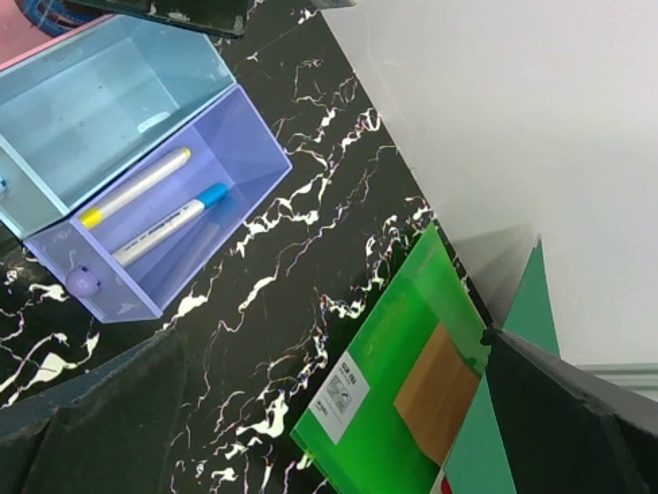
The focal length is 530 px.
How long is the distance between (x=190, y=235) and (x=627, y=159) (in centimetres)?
42.6

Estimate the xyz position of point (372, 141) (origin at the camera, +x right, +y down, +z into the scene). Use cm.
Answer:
(5.1, -12.2, 61.9)

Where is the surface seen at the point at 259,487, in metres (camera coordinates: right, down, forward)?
(-0.057, 0.198, 0.425)

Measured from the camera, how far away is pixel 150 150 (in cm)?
33.3

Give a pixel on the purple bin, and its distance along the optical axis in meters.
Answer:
[190, 158], 0.431 meters

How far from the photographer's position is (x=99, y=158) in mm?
377

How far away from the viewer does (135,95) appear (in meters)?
0.406

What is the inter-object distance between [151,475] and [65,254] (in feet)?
0.769

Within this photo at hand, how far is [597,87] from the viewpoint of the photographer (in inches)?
19.47

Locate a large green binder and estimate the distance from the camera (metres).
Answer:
[429, 401], 0.590 metres

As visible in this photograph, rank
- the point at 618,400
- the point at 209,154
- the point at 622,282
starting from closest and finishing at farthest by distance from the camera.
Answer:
the point at 618,400 → the point at 209,154 → the point at 622,282

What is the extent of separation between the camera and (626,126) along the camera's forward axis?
1.649 feet

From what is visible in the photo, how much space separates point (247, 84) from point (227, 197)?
0.123m

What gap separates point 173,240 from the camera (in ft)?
1.326

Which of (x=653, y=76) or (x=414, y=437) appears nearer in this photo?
(x=653, y=76)

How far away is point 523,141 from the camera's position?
1.855 feet

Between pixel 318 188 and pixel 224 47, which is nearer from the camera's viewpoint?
pixel 224 47

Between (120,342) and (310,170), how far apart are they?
10.03 inches

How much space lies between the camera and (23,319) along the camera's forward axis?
32.7cm
